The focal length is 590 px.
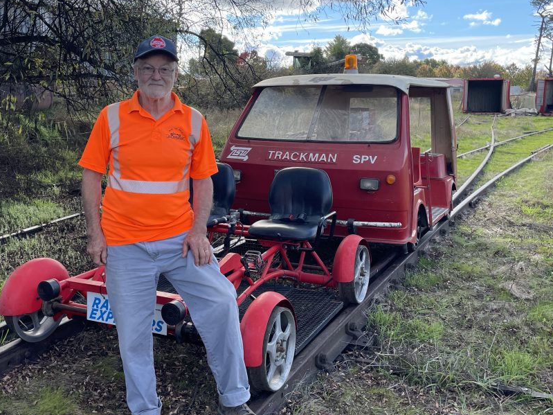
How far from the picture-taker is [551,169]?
1409cm

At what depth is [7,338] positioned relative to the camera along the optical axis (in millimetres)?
4210

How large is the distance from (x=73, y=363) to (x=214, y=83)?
6.13 meters

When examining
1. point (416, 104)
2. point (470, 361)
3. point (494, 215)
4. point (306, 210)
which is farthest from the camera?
point (494, 215)

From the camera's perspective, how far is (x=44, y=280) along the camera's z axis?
394 centimetres

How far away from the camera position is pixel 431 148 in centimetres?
772

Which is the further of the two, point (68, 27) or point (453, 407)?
point (68, 27)

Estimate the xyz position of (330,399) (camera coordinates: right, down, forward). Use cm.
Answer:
(34, 122, 386)

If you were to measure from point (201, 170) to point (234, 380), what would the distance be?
1167mm

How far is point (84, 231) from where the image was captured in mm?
7277

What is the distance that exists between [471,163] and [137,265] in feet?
45.6

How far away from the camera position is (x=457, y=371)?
4.19 meters

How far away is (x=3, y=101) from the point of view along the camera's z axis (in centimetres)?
724

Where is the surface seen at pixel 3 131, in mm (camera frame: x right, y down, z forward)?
(-4166, -1159, 8749)

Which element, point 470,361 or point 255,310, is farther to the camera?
point 470,361

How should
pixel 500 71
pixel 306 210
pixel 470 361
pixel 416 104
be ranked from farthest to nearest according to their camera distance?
pixel 500 71 > pixel 416 104 > pixel 306 210 > pixel 470 361

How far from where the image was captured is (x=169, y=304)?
344cm

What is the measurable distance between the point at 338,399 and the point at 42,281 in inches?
82.3

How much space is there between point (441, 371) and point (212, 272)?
187 centimetres

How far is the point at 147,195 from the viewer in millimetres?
3069

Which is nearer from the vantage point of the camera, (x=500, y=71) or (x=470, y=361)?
(x=470, y=361)

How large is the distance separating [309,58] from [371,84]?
16.3 metres

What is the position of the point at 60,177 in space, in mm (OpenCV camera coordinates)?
(-3838, -539, 10279)
